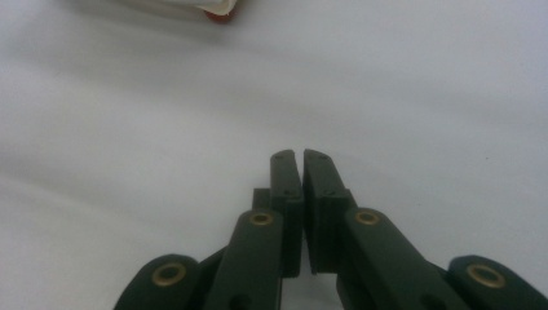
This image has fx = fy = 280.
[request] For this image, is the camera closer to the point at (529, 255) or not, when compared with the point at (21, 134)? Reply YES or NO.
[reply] YES
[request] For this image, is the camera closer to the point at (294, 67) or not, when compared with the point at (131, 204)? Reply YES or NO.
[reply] NO
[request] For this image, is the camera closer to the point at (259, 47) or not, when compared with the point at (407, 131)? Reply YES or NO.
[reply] NO
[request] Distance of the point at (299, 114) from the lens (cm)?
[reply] 13.5 centimetres
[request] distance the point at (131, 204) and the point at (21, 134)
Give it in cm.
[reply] 7.1 centimetres
